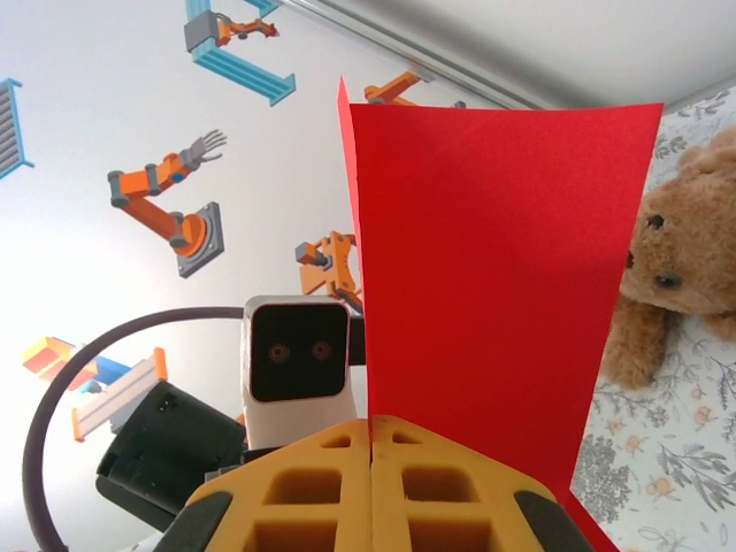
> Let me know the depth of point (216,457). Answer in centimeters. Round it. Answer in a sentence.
From the lens, point (216,457) is about 24 centimeters away.
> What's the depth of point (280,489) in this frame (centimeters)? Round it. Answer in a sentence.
From the viewpoint of this photo, point (280,489) is 7 centimeters away.
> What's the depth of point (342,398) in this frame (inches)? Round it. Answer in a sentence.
Seen from the camera, point (342,398) lies at a depth of 8 inches.
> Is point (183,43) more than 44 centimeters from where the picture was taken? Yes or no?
yes
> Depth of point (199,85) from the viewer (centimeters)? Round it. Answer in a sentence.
Along the camera's viewing axis, point (199,85) is 69 centimeters out.
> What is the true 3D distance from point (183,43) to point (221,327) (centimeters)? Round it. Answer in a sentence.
The segment joining point (183,43) and point (221,327) has a length of 44 centimeters.
